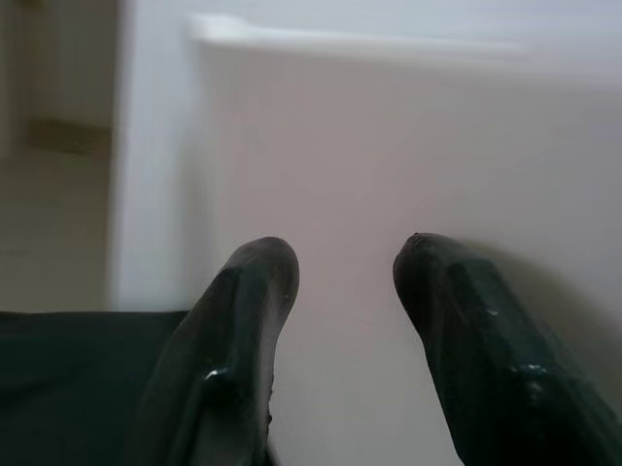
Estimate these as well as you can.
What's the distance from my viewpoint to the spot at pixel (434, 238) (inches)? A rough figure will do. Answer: About 4 inches.
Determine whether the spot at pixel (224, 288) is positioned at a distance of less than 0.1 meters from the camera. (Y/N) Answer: Y
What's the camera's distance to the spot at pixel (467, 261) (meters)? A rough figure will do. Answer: Looks like 0.07 meters.
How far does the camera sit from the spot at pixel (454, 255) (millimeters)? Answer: About 77 millimeters.
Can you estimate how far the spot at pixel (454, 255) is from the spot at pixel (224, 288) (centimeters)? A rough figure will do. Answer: About 4 centimeters apart.
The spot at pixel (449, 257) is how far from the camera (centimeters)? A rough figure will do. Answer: It's about 8 centimeters away.
